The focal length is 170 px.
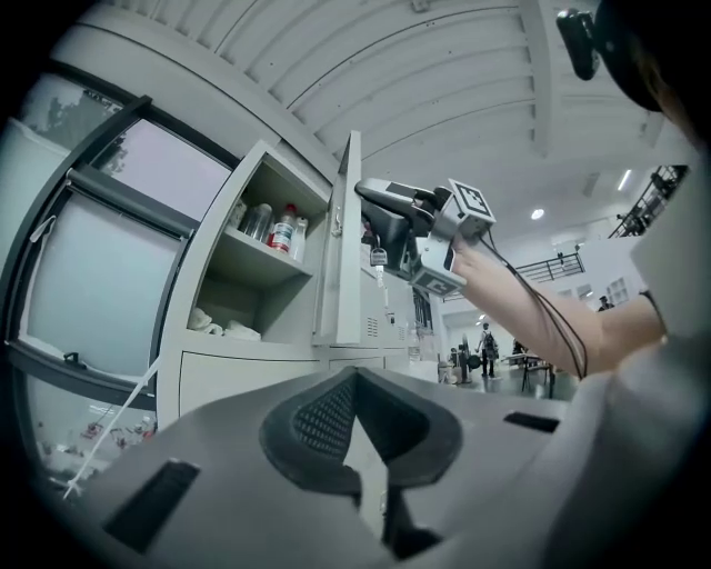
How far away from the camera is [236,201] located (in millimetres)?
271

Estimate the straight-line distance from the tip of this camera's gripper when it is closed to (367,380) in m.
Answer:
0.016

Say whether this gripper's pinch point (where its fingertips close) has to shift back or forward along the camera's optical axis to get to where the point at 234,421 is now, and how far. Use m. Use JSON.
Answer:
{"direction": "back", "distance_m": 0.068}

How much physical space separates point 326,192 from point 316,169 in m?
0.220

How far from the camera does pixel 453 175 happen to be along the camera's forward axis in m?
1.284

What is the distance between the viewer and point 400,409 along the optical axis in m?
0.067

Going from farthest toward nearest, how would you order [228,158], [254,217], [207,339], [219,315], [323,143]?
[323,143] → [228,158] → [219,315] → [254,217] → [207,339]

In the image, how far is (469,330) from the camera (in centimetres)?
546.5

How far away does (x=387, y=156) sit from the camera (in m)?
1.250

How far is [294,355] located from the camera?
1.008 feet

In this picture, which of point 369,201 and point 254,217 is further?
point 254,217

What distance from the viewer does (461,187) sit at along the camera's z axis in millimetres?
193

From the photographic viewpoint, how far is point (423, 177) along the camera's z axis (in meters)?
1.399

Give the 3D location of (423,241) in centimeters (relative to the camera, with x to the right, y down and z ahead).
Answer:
(8.3, -5.3, 19.0)

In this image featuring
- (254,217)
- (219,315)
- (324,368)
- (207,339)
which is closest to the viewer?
(207,339)

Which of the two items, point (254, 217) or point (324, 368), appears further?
point (254, 217)

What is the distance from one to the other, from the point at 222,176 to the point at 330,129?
2.923ft

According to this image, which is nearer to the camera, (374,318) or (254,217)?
(254,217)

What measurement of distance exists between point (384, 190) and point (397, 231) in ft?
0.188

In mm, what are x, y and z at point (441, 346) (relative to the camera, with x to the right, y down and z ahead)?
(2828, 1977, 4939)

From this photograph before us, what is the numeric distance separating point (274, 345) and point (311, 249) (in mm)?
323

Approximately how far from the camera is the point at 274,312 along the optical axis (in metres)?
0.534

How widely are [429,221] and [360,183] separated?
0.336ft

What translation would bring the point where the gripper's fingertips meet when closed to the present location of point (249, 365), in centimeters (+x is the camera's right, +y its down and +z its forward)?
(-17.8, 7.6, 12.2)

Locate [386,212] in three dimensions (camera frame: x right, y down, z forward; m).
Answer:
(0.044, -0.102, 0.222)

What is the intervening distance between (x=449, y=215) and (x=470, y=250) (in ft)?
0.223

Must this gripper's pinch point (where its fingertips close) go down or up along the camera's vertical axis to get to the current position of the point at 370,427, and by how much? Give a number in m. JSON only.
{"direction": "down", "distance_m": 0.035}
